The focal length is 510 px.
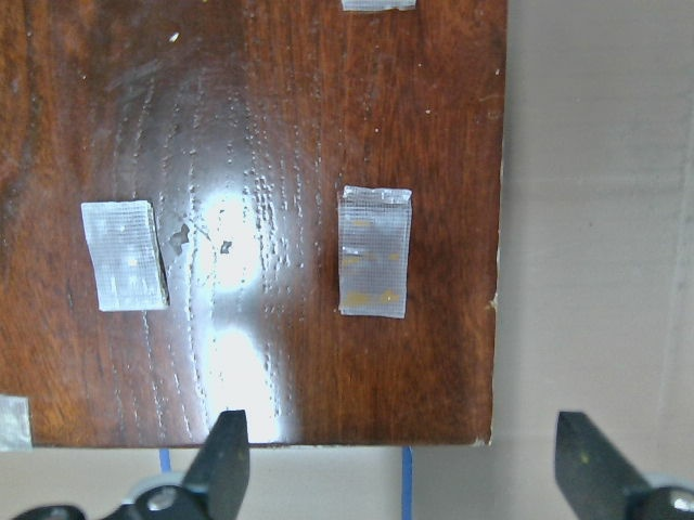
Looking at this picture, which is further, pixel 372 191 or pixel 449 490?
pixel 449 490

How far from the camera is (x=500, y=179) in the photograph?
0.729 ft

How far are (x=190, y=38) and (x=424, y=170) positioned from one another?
114 mm

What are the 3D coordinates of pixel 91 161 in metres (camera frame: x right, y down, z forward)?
(-0.117, -0.043, 0.224)

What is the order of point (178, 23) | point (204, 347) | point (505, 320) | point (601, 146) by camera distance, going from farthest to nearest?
point (505, 320), point (601, 146), point (204, 347), point (178, 23)

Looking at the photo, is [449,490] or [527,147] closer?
[527,147]

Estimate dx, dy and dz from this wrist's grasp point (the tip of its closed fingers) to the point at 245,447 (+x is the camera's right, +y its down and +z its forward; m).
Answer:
(-0.041, 0.013, -0.022)

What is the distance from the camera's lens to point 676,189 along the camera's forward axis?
0.42 metres

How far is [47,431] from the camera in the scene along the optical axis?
0.26 metres

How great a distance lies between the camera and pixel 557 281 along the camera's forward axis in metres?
0.44

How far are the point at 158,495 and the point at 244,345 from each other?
0.483ft

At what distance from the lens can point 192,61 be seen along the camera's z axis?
215 millimetres

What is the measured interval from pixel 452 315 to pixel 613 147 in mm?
272

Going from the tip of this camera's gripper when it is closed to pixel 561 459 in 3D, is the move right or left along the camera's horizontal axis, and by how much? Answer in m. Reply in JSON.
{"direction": "right", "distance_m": 0.044}

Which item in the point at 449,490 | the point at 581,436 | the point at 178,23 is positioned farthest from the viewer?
the point at 449,490

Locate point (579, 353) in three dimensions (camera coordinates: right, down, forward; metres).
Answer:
(0.203, 0.086, 0.460)

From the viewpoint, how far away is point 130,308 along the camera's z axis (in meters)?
0.24

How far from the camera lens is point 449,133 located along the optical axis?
218 millimetres

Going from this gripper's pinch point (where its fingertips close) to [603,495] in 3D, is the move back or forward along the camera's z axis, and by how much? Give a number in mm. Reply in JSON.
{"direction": "back", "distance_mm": 46}

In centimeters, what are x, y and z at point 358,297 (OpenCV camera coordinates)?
(0.1, 1.8, 23.4)

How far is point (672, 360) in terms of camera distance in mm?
461

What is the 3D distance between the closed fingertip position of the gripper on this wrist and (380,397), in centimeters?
9.1

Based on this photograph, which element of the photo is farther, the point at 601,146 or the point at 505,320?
the point at 505,320

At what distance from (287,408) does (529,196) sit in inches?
11.16

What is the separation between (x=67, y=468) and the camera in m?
0.47

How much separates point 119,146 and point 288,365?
125mm

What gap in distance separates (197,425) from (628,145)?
0.39 meters
